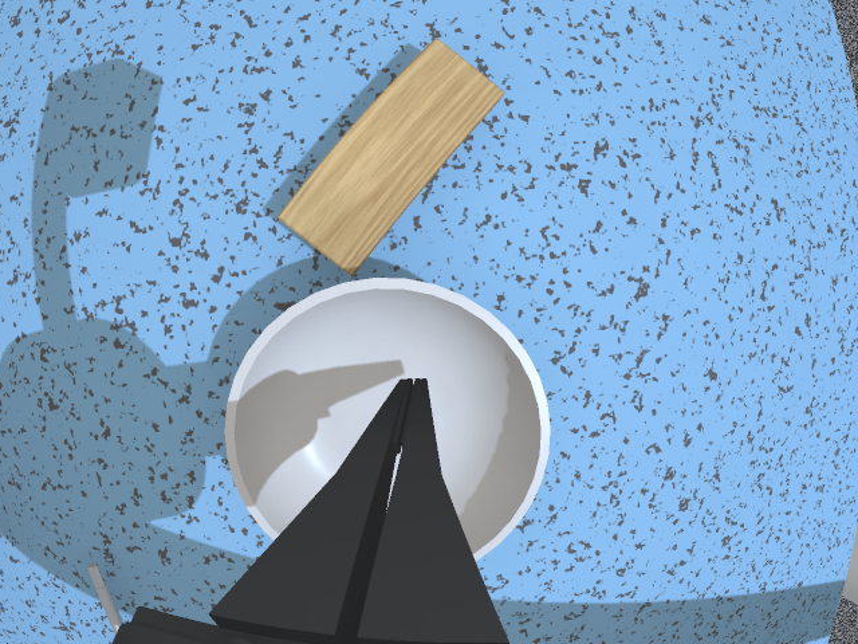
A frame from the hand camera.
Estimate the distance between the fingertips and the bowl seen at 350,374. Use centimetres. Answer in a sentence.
The separation between the fingertips and the bowl measures 2.3 cm.
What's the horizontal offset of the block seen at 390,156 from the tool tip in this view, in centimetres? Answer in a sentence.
The side offset from the fingertips to the block seen at 390,156 works out to 0.6 cm left.
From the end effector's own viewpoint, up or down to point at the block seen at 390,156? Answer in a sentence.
In my own camera frame, to point at the block seen at 390,156 I have to go up.
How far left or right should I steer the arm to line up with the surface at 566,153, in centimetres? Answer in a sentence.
The left/right gap between the gripper fingers and the surface at 566,153 measures 5.1 cm right.
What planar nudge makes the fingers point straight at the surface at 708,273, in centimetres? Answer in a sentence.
The sideways and vertical offset from the gripper's axis to the surface at 708,273 is 11.2 cm right and 1.6 cm up.
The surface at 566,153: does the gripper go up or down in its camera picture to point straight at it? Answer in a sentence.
To point right at the surface at 566,153, the image-frame shift for the gripper is up.
